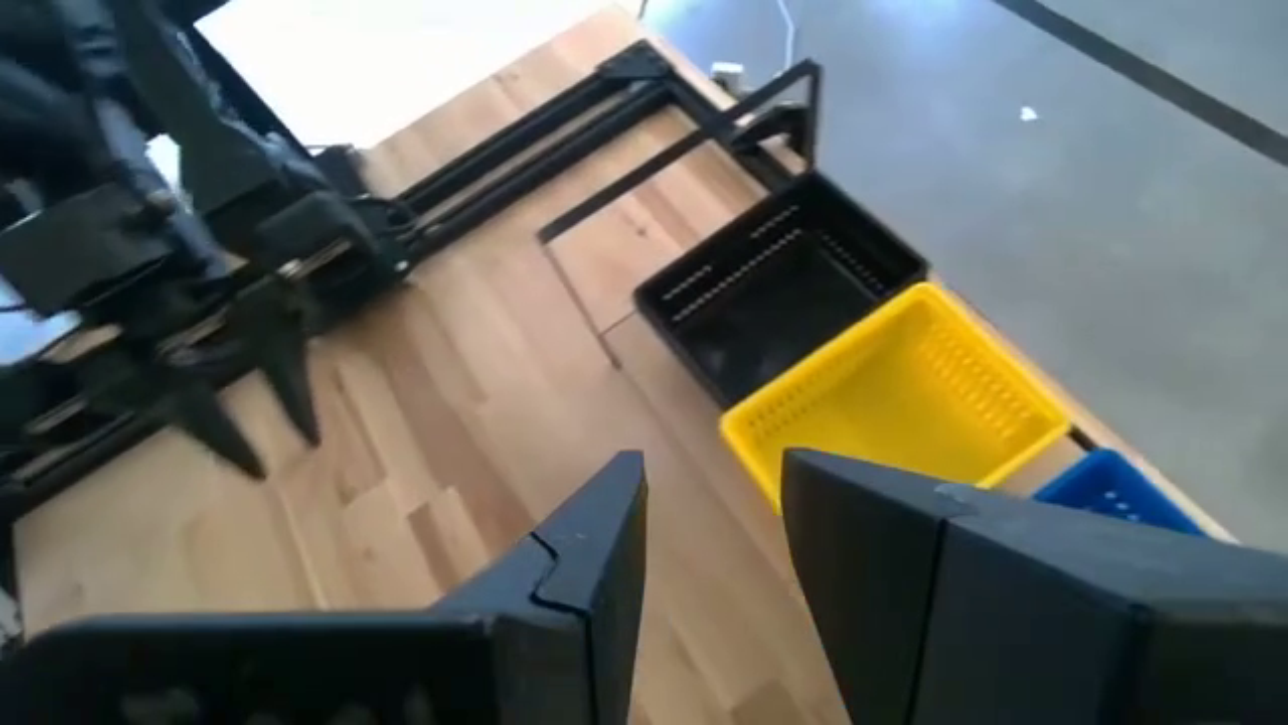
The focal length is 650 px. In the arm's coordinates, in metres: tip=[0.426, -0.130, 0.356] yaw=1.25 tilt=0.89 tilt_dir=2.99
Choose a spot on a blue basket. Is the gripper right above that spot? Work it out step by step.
Blue basket: at (1117, 490)
Spot straight below the gripper: (787, 664)
Gap right in the picture ≈ 0.179 m
Gap up in the picture ≈ 0.071 m
Picture right, in the arm's axes = (cos(yaw), sin(yaw)) = (cos(1.25), sin(1.25)) = (0.315, 0.949)
Picture up, in the arm's axes = (-sin(yaw), cos(yaw)) = (-0.949, 0.315)
Move = gap right × picture right + gap up × picture up = 0.179 × (0.315, 0.949) + 0.071 × (-0.949, 0.315) = (-0.011, 0.192) m
New position = tip + move = (0.426, -0.130) + (-0.011, 0.192) = (0.415, 0.062) m
Distance to move = √((-0.011)² + 0.192²) = 0.192 m
Lined up (within 0.02 m)? 0.192 ≥ 0.02, so no
